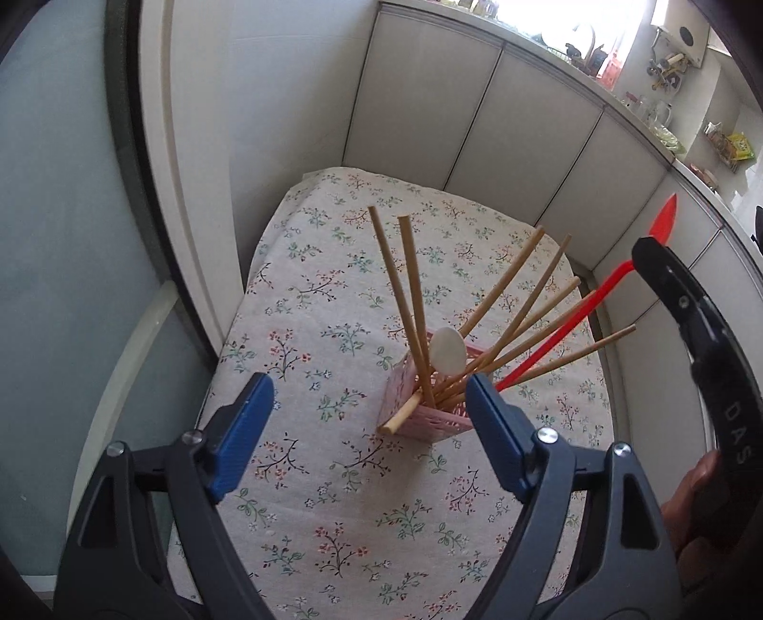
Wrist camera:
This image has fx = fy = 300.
**Question:** I need the width of the white spoon. Tell me briefly.
**Answer:** About 2.8 centimeters.

**Question:** Find the flowered tablecloth and give the pixel.
**Answer:** <310, 286>

